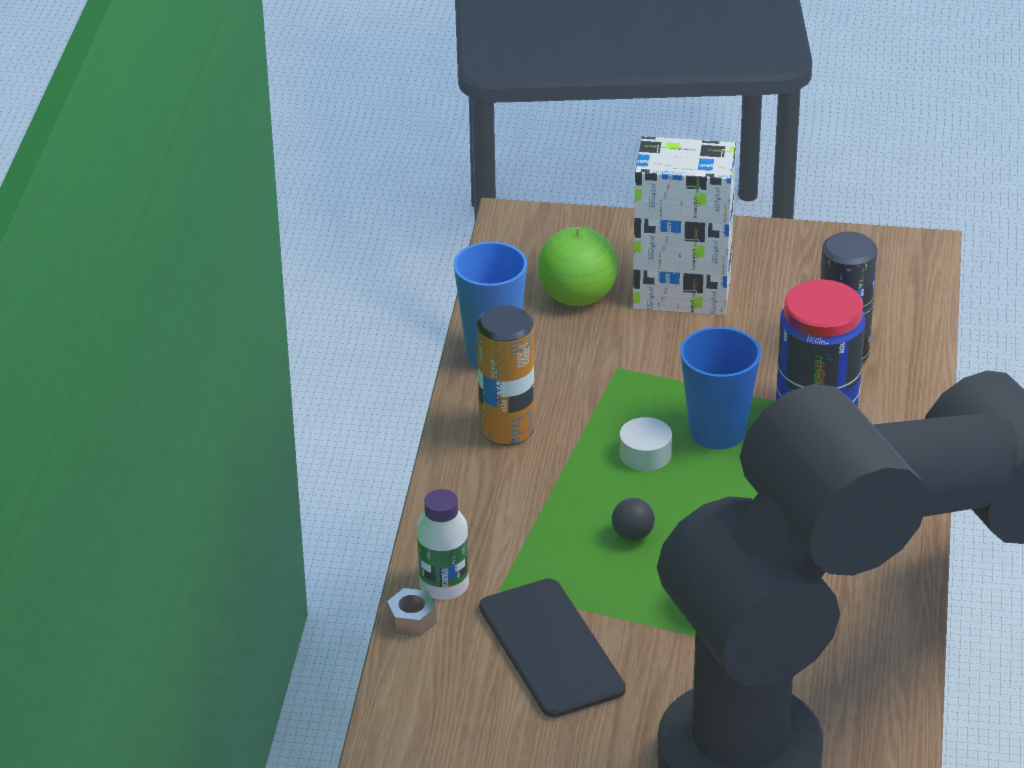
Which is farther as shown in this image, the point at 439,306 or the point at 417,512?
the point at 439,306

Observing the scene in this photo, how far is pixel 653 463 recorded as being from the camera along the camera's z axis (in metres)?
2.869

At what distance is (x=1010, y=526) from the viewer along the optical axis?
2.630 m

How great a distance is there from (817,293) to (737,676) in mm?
547

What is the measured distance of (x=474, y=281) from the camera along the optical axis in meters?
2.986

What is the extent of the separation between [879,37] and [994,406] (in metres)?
2.096

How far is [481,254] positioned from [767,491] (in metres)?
0.646

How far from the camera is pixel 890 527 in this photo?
2.392 m

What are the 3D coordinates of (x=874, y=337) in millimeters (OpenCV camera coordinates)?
(361, -46, 3030)

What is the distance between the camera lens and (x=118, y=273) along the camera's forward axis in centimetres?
261.3

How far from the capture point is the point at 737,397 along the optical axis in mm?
2852

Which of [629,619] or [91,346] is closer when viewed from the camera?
[91,346]

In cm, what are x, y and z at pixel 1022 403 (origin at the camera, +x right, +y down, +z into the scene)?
(44.4, 1.7, 264.3)

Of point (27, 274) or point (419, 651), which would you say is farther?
point (419, 651)

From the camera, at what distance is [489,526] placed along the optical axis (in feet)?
9.236

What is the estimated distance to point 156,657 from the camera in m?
2.870

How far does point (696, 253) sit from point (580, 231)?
121 millimetres
